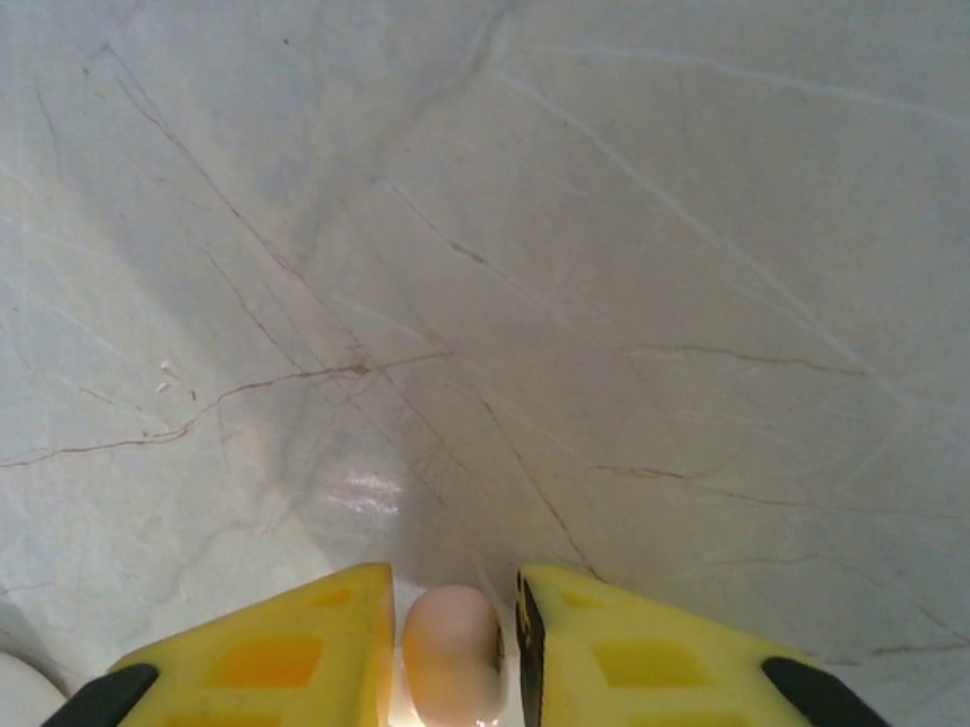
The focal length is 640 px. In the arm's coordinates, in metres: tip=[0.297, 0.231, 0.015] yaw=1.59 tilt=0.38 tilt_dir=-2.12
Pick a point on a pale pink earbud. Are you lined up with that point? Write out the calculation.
Pale pink earbud: at (453, 659)
Going straight down, the gripper lands at: (455, 597)
Error right in the picture ≈ 0.002 m
Error up in the picture ≈ -0.005 m
Picture right, in the arm's axes = (cos(yaw), sin(yaw)) = (cos(1.59), sin(1.59)) = (-0.019, 1.000)
Picture up, in the arm's axes = (-sin(yaw), cos(yaw)) = (-1.000, -0.019)
Move = error right × picture right + error up × picture up = 0.002 × (-0.019, 1.000) + (-0.005) × (-1.000, -0.019) = (0.005, 0.002) m
Target = tip + move = (0.297, 0.231) + (0.005, 0.002) = (0.302, 0.233) m
Distance to move = √(0.005² + 0.002²) = 0.005 m
Lined up (within 0.02 m)? 0.005 < 0.02, so yes
